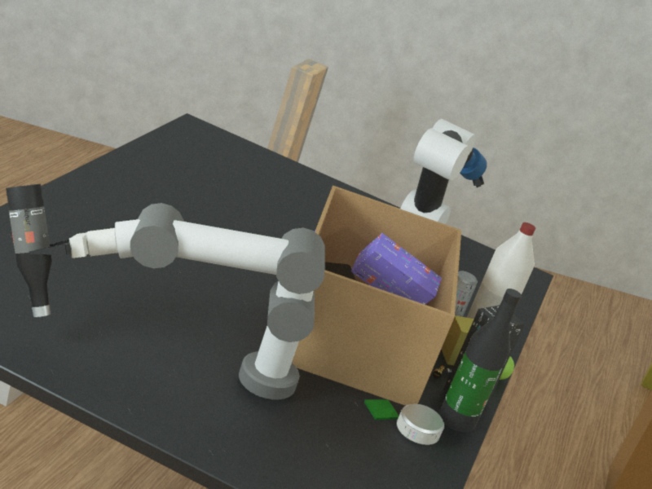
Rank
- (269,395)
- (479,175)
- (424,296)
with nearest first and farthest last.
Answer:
(269,395) < (424,296) < (479,175)

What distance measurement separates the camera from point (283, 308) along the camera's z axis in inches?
72.99

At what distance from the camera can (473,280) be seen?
7.589 feet

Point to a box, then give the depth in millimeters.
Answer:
[396,270], 2186 millimeters

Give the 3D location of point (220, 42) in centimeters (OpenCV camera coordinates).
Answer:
(-45.8, -87.5, 455.8)

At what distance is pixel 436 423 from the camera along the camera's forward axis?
1.970m

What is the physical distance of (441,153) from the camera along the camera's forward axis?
2437 mm

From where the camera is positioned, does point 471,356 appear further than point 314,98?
No

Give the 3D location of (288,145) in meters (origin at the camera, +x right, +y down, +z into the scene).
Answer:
(-0.131, -0.350, 3.718)

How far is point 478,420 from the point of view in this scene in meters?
2.084

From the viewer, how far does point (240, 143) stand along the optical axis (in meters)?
2.934

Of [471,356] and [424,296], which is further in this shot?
[424,296]

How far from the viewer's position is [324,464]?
1822mm

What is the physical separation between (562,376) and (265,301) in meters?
2.276

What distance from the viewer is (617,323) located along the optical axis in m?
4.765

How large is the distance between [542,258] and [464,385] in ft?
10.260

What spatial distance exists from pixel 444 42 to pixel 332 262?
2.448 metres

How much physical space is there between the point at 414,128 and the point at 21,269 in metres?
3.087
